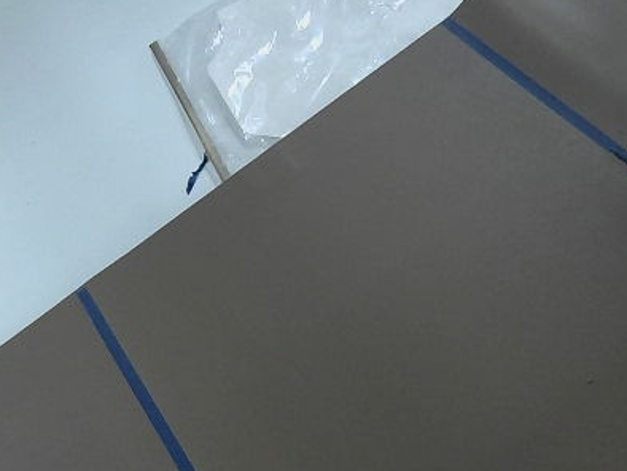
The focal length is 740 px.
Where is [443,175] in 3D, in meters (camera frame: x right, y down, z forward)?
(0.104, -0.048, 0.603)

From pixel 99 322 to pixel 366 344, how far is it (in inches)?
8.90

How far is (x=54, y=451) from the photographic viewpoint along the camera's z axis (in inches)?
22.03

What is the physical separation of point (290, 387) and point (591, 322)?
0.22 meters

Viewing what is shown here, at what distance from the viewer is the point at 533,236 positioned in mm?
560

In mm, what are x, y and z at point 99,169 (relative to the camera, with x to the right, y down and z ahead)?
(-240, -74, 830)

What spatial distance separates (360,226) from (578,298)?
0.567 feet

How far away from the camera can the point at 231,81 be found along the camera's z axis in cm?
84.1

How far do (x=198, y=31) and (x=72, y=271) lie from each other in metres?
0.33

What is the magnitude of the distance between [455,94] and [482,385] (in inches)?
10.09

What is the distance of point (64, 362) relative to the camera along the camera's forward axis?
0.60m

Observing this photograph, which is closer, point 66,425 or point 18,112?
point 66,425

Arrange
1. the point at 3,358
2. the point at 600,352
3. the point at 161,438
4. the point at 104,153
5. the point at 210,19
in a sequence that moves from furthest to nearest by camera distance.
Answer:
the point at 210,19 → the point at 104,153 → the point at 3,358 → the point at 161,438 → the point at 600,352

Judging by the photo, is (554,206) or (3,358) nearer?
(554,206)

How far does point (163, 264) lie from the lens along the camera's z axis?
620 millimetres

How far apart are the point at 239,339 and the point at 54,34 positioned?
0.58 m

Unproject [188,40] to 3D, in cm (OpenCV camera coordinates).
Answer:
(-14.9, -23.2, 89.1)

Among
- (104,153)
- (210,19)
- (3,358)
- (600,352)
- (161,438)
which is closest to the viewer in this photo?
(600,352)

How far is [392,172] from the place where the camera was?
0.61 meters

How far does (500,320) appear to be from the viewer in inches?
20.97

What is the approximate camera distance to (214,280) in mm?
602

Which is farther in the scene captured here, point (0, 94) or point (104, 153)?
point (0, 94)

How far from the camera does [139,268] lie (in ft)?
2.05
